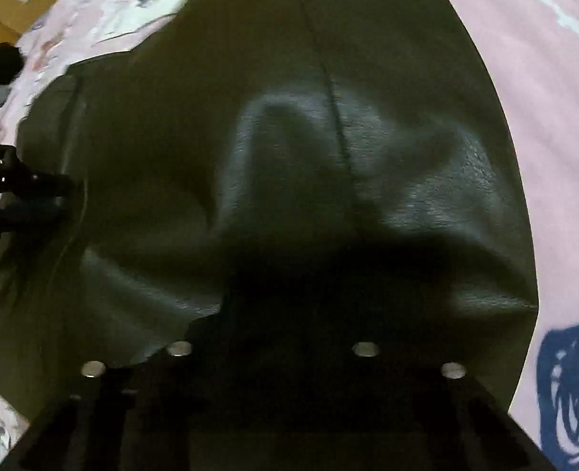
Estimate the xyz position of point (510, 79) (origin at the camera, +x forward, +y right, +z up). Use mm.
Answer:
(128, 141, 94)

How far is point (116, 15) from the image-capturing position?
28.8 cm

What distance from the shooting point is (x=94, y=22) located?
316 mm

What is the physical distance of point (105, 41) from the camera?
10.59 inches

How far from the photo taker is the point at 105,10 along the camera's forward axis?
313 millimetres

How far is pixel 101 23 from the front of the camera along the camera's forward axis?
29.9 cm

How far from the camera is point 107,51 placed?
25.7 centimetres

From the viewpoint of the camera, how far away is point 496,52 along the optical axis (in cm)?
13.1

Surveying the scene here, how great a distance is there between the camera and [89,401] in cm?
5.4

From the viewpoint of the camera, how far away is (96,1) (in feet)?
1.142
